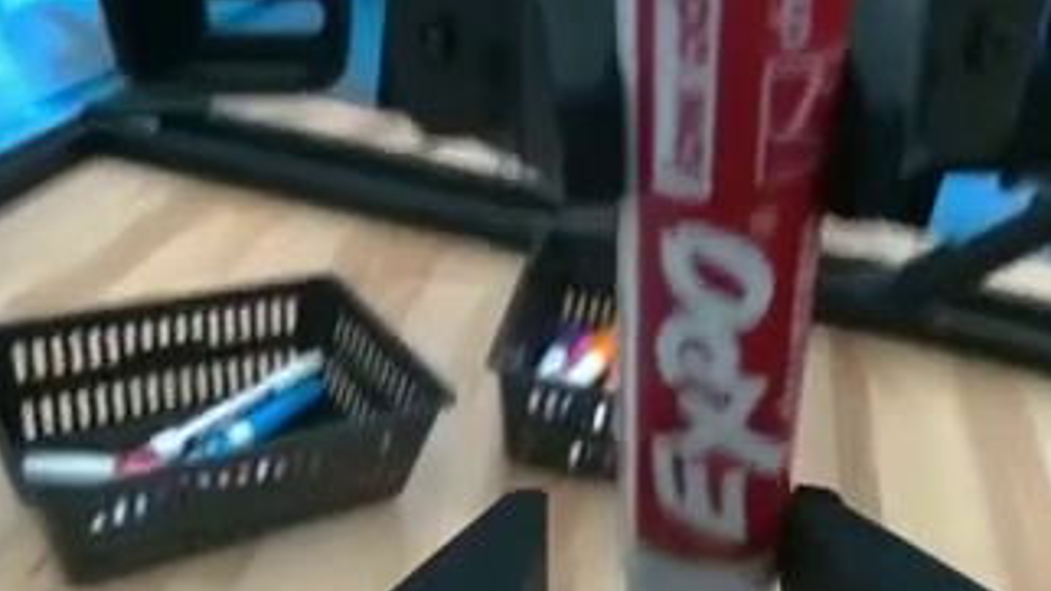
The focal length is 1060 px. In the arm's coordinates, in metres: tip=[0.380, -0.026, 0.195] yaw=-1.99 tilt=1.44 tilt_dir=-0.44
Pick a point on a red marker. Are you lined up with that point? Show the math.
Red marker: at (713, 321)
Where the gripper would land if it went straight down: (673, 544)
Gap right in the image: about -0.002 m
Gap up in the image: about -0.006 m, ignoring height (the point only appears above the landing spot because of the viewpoint)
Image right, in the arm's axes = (cos(yaw), sin(yaw)) = (cos(-1.99), sin(-1.99)) = (-0.407, -0.913)
Image up, in the arm's axes = (-sin(yaw), cos(yaw)) = (0.913, -0.407)
Move = gap right * image right + gap up * image up = -0.002 * (-0.407, -0.913) + (-0.006) * (0.913, -0.407) = (-0.005, 0.004) m
Goal = tip + move = (0.380, -0.026) + (-0.005, 0.004) = (0.375, -0.022) m
Distance to move = sqrt((-0.005)^2 + 0.004^2) = 0.006 m
Lined up (within 0.02 m)? 0.006 < 0.02, so yes
